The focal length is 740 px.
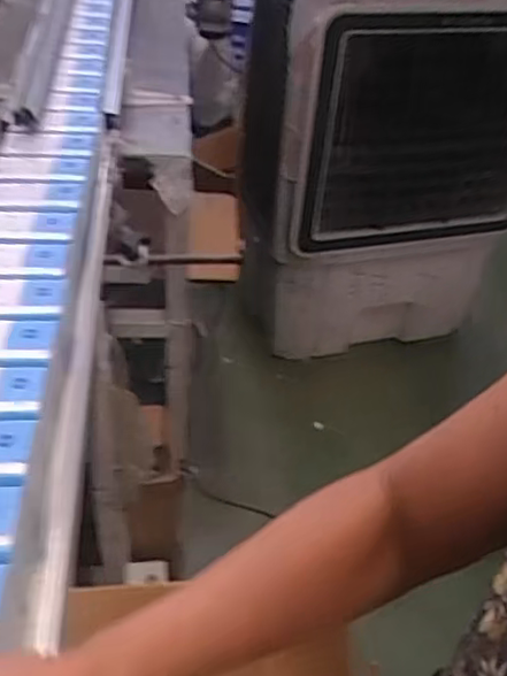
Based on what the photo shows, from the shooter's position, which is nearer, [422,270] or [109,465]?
[109,465]

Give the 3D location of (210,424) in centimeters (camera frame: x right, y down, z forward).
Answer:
(-11.4, 23.3, 200.5)

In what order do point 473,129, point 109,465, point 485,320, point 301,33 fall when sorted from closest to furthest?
point 109,465 < point 301,33 < point 473,129 < point 485,320

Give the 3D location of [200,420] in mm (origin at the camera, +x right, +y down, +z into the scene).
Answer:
(-142, 222, 2010)

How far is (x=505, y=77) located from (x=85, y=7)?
0.89 m

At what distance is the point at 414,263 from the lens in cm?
189.0

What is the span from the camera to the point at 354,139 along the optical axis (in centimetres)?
158.4

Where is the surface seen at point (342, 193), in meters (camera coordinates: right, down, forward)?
(0.203, -0.330, 1.674)

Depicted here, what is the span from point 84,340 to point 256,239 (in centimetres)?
119.2

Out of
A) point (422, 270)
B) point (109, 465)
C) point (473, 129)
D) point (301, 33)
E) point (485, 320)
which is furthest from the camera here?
point (485, 320)

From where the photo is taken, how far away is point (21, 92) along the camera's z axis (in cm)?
119.5

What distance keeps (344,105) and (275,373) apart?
0.81 metres

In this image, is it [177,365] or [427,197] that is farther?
[427,197]

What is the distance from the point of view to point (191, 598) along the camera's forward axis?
1.356 ft

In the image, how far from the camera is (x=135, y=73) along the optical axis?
1262mm

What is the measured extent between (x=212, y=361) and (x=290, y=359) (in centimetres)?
21.9

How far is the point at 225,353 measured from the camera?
205.1 centimetres

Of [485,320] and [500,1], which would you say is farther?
[485,320]

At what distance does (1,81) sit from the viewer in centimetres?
124.9

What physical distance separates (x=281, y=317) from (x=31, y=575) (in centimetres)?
131.3

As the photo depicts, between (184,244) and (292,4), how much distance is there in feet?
1.90

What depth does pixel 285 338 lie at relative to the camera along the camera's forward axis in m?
1.96

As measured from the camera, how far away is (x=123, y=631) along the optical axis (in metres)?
0.40
